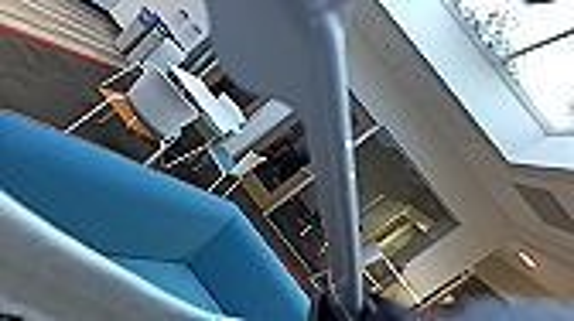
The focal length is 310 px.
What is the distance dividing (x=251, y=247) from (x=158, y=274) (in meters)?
0.438

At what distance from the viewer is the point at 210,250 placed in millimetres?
1562

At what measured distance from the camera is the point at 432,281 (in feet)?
15.271

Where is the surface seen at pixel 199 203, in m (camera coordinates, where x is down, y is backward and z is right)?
(0.159, -1.425, -0.386)

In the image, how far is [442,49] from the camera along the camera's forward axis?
12.895ft

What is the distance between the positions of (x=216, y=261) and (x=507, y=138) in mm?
4143

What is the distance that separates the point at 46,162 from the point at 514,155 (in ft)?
15.745

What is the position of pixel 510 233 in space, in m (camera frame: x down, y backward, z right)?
(0.986, -4.624, 3.453)

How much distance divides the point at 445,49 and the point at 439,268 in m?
3.155

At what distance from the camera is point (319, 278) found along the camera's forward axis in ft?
14.508

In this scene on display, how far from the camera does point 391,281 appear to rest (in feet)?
14.333

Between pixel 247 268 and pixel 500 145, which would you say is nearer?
pixel 247 268

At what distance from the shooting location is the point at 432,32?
3921 millimetres

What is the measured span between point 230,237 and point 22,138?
98.3 cm

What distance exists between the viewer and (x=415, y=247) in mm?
4682

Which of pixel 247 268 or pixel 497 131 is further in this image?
pixel 497 131

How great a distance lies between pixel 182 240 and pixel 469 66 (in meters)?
4.147

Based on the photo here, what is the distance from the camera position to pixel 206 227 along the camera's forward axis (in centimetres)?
153.9

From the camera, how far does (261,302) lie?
1500 mm

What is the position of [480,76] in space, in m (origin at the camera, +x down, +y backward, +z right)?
(-1.193, -3.942, 2.544)
